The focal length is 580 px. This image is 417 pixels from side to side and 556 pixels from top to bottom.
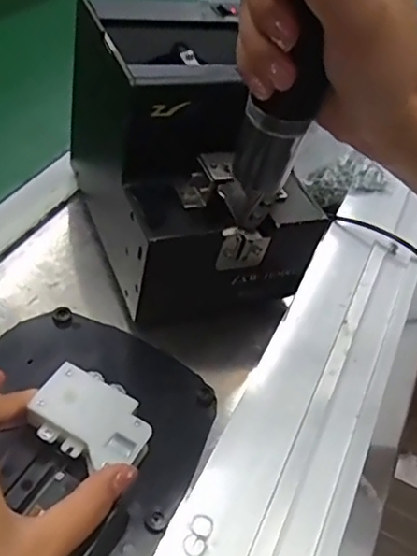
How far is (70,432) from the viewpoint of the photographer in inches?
11.52

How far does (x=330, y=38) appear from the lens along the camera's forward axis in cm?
24.5

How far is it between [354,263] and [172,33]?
0.21 metres

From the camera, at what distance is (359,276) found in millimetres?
430

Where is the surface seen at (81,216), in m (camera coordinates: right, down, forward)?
(-0.100, -0.048, 0.455)

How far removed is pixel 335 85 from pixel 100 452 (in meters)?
0.21

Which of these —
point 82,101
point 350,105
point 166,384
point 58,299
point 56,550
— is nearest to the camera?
point 56,550

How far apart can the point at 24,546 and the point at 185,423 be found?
0.13 metres

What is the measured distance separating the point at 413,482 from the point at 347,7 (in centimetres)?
76.6

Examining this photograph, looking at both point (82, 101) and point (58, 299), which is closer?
point (58, 299)

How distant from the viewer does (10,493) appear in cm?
28.6

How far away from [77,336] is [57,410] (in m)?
0.07

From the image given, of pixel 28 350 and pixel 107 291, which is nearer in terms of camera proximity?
pixel 28 350

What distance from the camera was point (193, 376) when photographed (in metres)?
0.36

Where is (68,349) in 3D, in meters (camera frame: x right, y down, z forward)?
(-0.087, 0.045, 0.358)

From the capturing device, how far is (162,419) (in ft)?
1.09

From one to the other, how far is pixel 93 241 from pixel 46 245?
35mm

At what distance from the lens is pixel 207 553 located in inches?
10.53

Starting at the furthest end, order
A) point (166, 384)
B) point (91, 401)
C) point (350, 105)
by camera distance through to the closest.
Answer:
point (166, 384), point (91, 401), point (350, 105)

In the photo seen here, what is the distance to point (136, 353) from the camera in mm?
363

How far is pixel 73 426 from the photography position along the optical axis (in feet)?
0.96

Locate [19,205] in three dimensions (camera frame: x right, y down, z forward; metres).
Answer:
(-0.149, -0.057, 0.454)
